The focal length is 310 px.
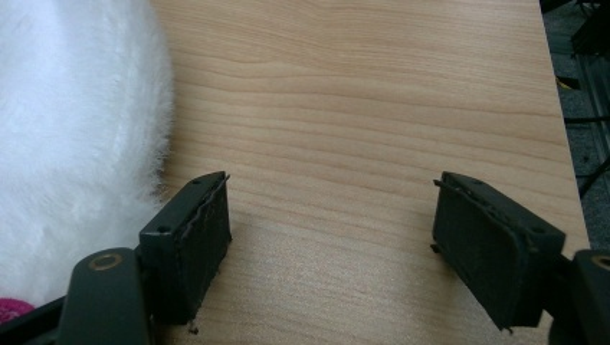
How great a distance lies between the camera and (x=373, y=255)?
0.12m

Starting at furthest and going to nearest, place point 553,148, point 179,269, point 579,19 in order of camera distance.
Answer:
point 579,19 → point 553,148 → point 179,269

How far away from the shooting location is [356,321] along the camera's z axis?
115 millimetres

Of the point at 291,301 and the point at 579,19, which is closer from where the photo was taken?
the point at 291,301

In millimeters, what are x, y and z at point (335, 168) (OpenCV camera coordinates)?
(14, -2, 138)

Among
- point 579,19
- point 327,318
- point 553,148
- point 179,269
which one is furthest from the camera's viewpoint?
point 579,19

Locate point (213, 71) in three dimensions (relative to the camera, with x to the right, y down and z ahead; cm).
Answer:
(-4.6, -5.2, 15.8)

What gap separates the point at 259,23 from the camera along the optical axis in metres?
0.17

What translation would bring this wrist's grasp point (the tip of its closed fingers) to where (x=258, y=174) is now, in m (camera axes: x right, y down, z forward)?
(-0.029, -0.008, 0.025)

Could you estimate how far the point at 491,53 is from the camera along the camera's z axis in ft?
0.51

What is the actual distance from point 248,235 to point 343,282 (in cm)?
4.2

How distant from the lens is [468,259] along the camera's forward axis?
8.3 cm

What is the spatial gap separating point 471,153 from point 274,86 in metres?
0.10

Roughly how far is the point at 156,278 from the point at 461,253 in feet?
0.26

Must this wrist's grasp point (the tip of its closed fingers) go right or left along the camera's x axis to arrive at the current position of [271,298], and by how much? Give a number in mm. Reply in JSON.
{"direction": "left", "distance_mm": 21}

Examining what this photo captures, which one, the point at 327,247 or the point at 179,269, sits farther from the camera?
the point at 327,247

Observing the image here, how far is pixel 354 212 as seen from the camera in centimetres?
13.0

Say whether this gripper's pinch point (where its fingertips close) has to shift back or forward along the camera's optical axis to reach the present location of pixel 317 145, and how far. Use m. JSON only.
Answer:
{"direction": "forward", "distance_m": 0.029}

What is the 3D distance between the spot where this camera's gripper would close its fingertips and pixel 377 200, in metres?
0.03

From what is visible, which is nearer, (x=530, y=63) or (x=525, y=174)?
(x=525, y=174)

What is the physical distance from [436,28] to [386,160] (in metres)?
0.08

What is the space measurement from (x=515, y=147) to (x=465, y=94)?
3.3 centimetres

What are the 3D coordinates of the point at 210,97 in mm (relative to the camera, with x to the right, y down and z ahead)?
(-45, -37, 152)

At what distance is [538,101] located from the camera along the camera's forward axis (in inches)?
5.73

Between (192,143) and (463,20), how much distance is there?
152 mm

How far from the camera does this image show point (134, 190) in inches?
4.77

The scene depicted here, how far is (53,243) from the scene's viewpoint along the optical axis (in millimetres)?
110
